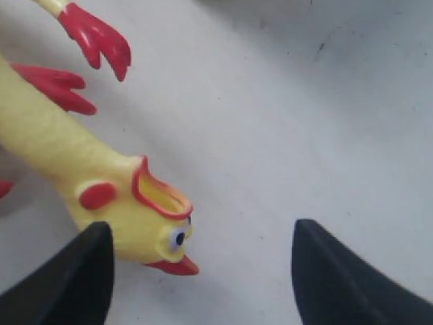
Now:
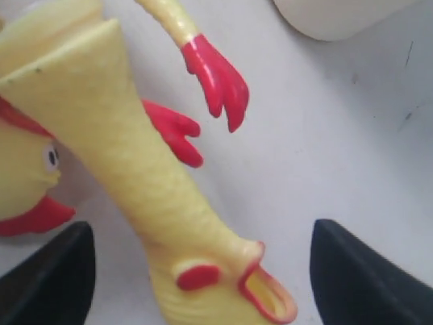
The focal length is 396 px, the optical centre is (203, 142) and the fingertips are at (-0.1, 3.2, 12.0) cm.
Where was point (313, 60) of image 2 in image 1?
[217, 15]
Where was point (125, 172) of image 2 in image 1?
[0, 117]
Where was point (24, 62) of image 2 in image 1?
out of view
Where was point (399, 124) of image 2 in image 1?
[313, 56]
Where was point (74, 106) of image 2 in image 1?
out of view
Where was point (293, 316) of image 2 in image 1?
[190, 210]
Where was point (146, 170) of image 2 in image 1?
[21, 114]
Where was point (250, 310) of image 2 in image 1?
[152, 214]
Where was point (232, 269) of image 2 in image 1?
[124, 182]
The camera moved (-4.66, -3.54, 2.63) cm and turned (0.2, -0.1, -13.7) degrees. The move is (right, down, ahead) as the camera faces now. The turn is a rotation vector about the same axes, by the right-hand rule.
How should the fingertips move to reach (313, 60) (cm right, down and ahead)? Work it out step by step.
In image 1: (217, 15)
Lens distortion: small
Corrected for the turn = (217, 15) rotated by (-0.2, 0.1, 13.7) degrees = (247, 23)
Shift in x = 247 - 313 = -66 px
Pixels from centre = 247 - 203 = 44 px
Depth = (focal length * move right - pixels from centre * move ahead) / shift = (396 * (-4.66) - 44 * 2.63) / (-66) = (-1845.36 - 115.72) / (-66) = -1961.08 / (-66) = 29.7 cm
Right of the camera = (x - centre x) * depth / focal length = (313 - 203) * 29.7 / 396 = 8.2 cm
Down from the camera = (y - centre y) * depth / focal length = (60 - 142) * 29.7 / 396 = -6.2 cm
From the fingertips = (right, down, depth) - fingertips = (8.2, -6.2, 29.7) - (-0.1, 3.2, 12.0) = (8.3, -9.4, 17.7) cm
Is that point where the fingertips would close? no
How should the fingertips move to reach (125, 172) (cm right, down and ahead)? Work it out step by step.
In image 1: (0, 117)
Lens distortion: small
Corrected for the turn = (0, 117) rotated by (-0.2, 0.1, 13.7) degrees = (12, 71)
Shift in x = 12 - 125 = -113 px
Pixels from centre = 12 - 203 = -191 px
Depth = (focal length * move right - pixels from centre * move ahead) / shift = (396 * (-4.66) - (-191) * 2.63) / (-113) = (-1845.36 - (-502.33)) / (-113) = -1343.03 / (-113) = 11.9 cm
Right of the camera = (x - centre x) * depth / focal length = (125 - 203) * 11.9 / 396 = -2.3 cm
Down from the camera = (y - centre y) * depth / focal length = (172 - 142) * 11.9 / 396 = 0.9 cm
From the fingertips = (right, down, depth) - fingertips = (-2.3, 0.9, 11.9) - (-0.1, 3.2, 12.0) = (-2.2, -2.3, -0.1) cm
Is that point where the fingertips would close? no
